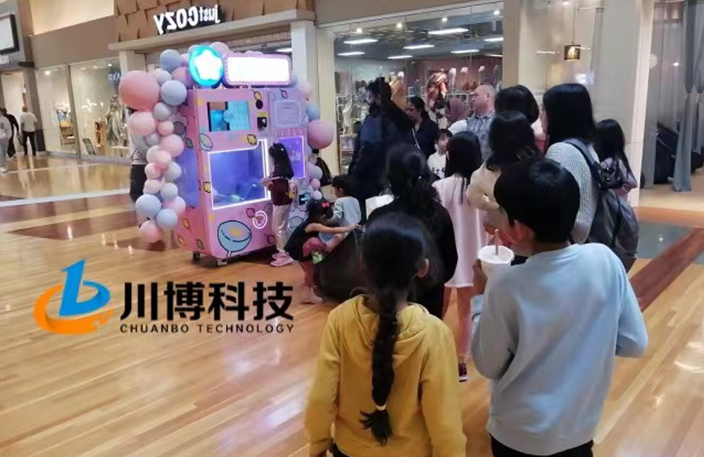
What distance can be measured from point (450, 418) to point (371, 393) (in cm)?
20

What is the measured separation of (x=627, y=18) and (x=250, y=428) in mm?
6602

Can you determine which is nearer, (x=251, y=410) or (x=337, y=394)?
(x=337, y=394)

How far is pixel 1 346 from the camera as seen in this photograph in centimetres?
364

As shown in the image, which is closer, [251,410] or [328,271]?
[251,410]

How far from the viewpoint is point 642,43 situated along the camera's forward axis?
273 inches

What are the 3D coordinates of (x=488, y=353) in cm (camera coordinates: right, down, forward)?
(32, 29, 133)

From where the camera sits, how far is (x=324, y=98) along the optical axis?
9.63m

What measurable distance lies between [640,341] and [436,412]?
1.66 feet

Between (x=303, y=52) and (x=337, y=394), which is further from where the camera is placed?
(x=303, y=52)

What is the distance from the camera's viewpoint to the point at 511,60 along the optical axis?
7203 mm

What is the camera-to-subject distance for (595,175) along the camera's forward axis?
2.03m

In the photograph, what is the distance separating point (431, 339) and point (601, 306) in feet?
1.26

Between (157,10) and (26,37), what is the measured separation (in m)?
8.23

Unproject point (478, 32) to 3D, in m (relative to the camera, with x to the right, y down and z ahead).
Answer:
(1.72, -2.68, 7.86)

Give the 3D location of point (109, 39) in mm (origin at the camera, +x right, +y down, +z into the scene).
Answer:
(-6089, -4746, 14453)

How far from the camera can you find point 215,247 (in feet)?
16.8

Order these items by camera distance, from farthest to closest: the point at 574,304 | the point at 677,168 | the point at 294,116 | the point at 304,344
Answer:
the point at 677,168 → the point at 294,116 → the point at 304,344 → the point at 574,304

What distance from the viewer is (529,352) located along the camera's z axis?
1.28 meters

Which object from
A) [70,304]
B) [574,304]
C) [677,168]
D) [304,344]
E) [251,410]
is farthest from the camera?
[677,168]

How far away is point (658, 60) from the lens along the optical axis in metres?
9.57

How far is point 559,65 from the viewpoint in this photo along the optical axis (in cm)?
766

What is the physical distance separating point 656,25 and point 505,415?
9945mm
